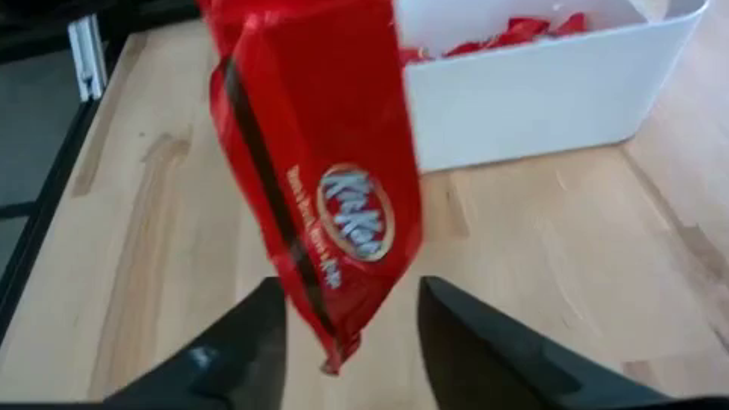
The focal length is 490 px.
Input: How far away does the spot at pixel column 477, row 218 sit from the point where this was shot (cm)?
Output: 28.3
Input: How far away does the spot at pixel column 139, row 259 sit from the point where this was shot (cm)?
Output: 29.2
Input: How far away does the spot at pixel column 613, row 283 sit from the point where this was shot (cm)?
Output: 24.6
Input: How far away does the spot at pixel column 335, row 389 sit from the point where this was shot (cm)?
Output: 22.5
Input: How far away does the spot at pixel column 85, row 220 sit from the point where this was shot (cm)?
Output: 32.1
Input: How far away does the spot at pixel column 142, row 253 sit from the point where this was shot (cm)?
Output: 29.5
